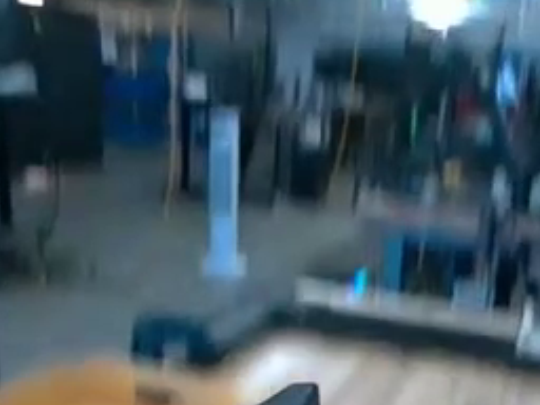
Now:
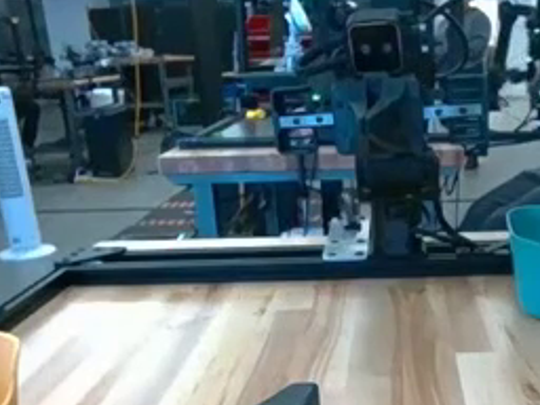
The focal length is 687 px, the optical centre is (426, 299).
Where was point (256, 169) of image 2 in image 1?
[446, 230]
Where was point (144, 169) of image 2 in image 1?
[335, 205]
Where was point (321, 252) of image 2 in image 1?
[514, 344]
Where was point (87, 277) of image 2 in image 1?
[292, 321]
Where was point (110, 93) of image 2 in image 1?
[319, 131]
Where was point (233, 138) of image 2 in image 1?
[428, 195]
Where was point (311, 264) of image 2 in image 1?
[502, 350]
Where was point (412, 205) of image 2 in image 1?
out of view
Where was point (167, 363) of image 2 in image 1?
out of view
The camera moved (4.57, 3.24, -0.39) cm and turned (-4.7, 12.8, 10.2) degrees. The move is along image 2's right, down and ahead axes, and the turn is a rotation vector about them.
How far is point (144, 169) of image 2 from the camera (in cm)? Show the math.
Same point in image 1: (335, 205)
Lens distortion: small
Without the rotation = (335, 205) rotated by (4.7, -12.8, -10.2) degrees = (147, 173)
Disparity in y = 173 - 169 = 4 px, too small to triangulate
Estimated depth ≈ 513.7 cm
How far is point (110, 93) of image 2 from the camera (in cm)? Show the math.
Same point in image 1: (319, 131)
Lens distortion: small
Without the rotation = (319, 131) rotated by (4.7, -12.8, -10.2) degrees = (112, 94)
Disparity in x = 112 - 110 = 2 px, too small to triangulate
Estimated depth ≈ 475.5 cm
